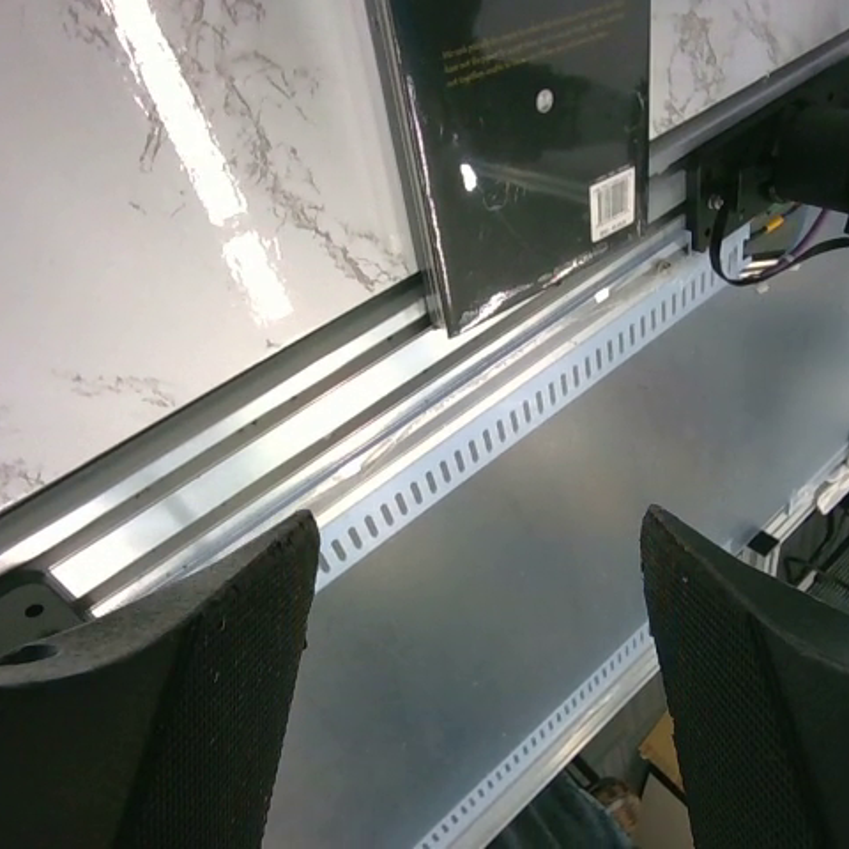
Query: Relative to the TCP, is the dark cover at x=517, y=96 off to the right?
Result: Yes.
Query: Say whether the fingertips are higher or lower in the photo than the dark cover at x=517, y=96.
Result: In the photo, the fingertips appear lower than the dark cover at x=517, y=96.
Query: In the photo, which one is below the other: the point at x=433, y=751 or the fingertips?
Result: In the photo, the point at x=433, y=751 is below the fingertips.
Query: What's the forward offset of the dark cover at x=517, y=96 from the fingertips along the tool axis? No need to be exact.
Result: About 229 mm along the axis.
